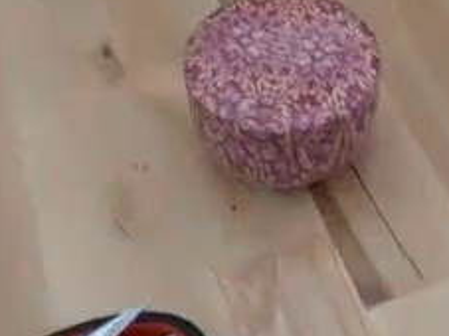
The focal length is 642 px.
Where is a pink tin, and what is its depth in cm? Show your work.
Location: (280, 85)
Edges: (186, 89), (378, 89)
Apparent span = 378 - 186 = 192 px
Real span ≈ 5.8 cm
Distance from the camera = focal length · real span / apparent span = 642 · 5.8 / 192 = 19.4 cm
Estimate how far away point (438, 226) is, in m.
0.21
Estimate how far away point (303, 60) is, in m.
0.20
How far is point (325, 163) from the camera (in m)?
0.20
